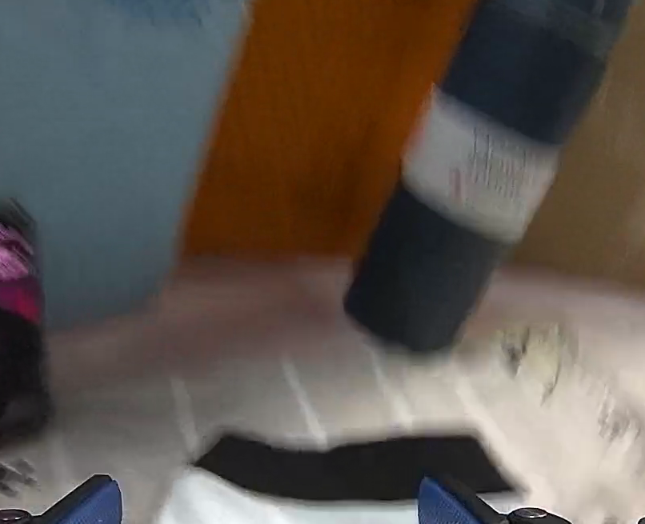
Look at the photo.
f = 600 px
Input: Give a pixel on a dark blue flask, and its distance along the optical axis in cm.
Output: (494, 132), 21.5 cm
